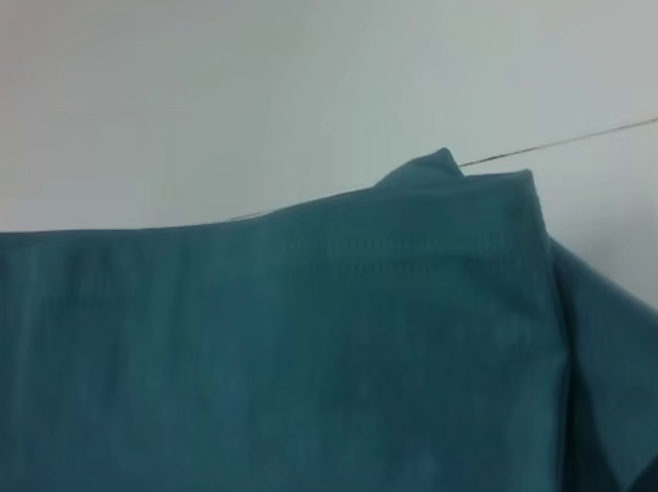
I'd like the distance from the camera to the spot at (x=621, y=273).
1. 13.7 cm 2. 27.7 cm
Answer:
2
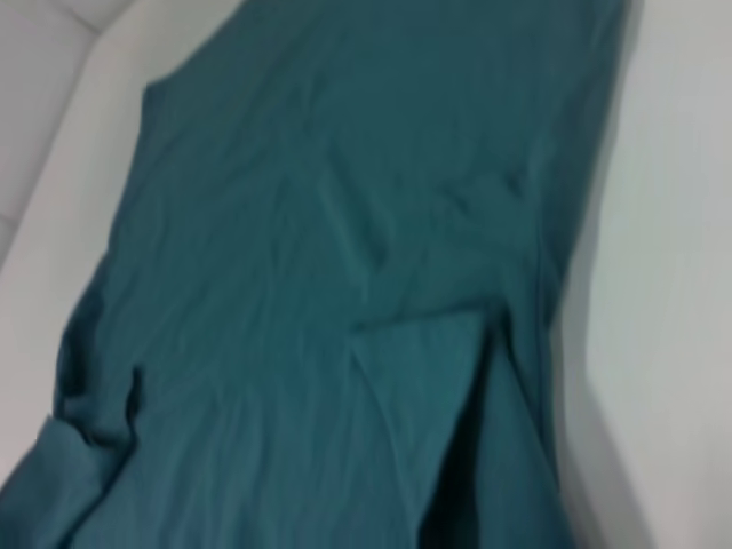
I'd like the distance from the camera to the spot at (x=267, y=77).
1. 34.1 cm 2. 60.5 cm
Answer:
2
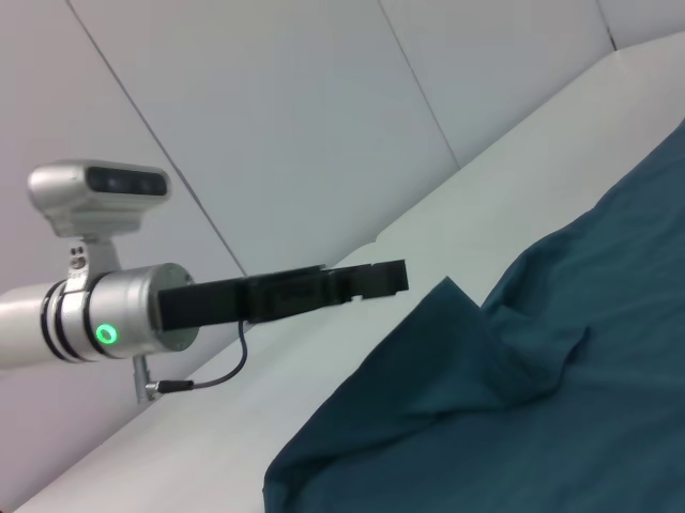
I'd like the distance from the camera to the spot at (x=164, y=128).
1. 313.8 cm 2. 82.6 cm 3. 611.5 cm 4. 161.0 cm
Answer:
2
